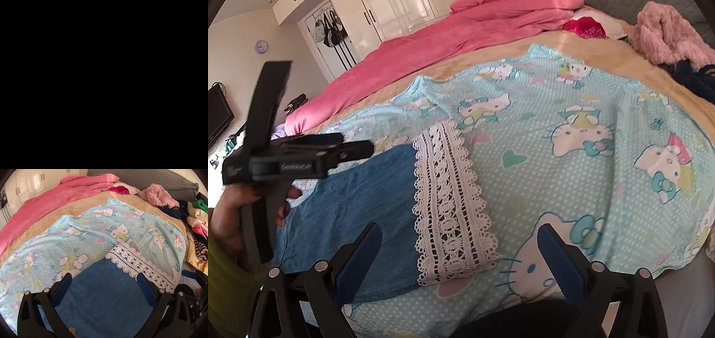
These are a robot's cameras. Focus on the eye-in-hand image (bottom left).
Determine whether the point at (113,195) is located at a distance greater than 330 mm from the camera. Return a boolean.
true
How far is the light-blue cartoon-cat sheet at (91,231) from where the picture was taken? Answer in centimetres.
28 cm
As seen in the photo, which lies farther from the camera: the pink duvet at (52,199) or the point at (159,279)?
the pink duvet at (52,199)
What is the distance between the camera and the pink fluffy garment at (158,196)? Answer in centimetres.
48 cm
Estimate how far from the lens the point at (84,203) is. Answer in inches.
20 in
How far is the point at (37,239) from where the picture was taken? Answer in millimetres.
262 mm
